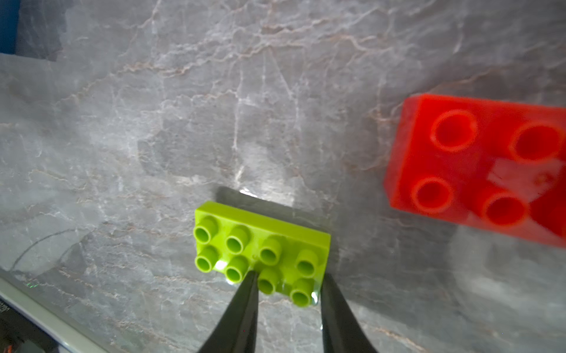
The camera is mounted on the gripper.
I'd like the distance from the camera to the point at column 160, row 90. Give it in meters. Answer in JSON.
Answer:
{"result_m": 0.100}
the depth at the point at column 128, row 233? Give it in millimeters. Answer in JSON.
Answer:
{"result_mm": 136}
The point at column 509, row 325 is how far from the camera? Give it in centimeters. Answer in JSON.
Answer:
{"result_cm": 7.7}
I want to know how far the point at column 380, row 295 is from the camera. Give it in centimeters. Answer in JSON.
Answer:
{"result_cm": 9.1}
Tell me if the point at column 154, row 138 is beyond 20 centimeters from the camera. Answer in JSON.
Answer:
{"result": false}
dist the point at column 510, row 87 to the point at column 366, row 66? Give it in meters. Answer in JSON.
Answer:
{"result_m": 0.043}
